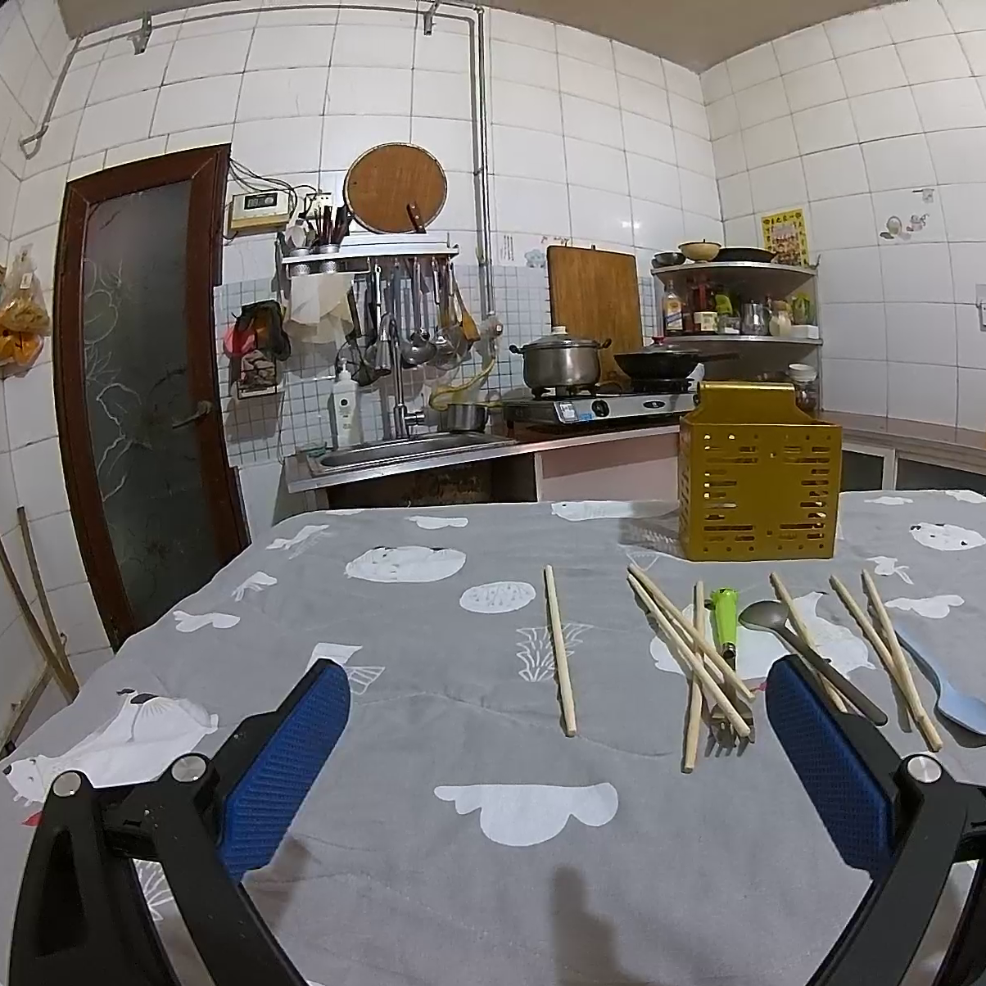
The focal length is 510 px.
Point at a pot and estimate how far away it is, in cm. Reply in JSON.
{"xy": [561, 361], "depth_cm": 148.6}
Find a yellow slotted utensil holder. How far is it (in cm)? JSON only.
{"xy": [762, 484], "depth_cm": 43.6}
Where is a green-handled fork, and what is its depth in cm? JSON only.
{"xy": [725, 623], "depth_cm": 33.1}
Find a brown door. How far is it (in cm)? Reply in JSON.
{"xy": [146, 394], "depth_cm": 120.9}
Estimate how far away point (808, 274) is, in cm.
185.3
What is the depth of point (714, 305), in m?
2.015
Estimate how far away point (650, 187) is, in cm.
194.3
